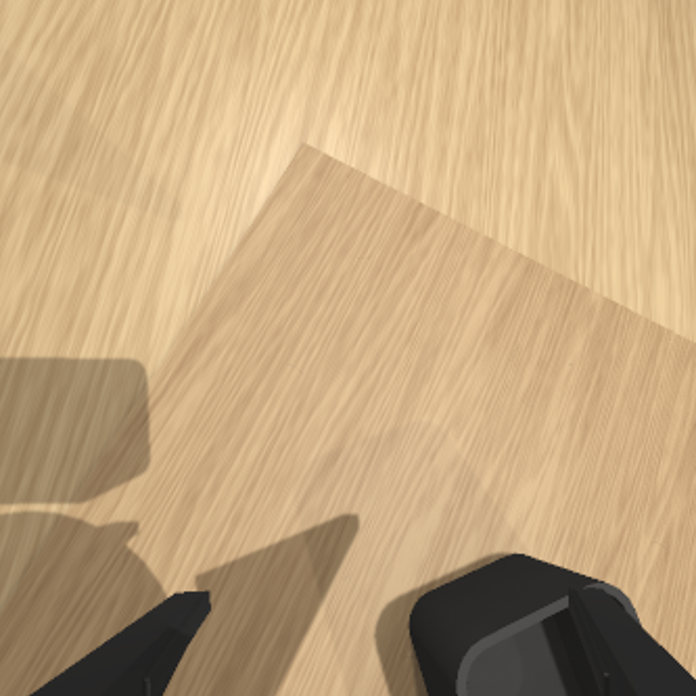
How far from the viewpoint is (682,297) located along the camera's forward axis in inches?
11.99

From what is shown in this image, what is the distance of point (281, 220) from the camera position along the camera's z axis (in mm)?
293

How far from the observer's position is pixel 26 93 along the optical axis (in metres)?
0.298

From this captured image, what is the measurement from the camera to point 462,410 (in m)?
0.281

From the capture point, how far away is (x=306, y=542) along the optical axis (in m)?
0.266

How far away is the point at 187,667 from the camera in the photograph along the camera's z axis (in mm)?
255

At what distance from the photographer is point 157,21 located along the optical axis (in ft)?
1.022
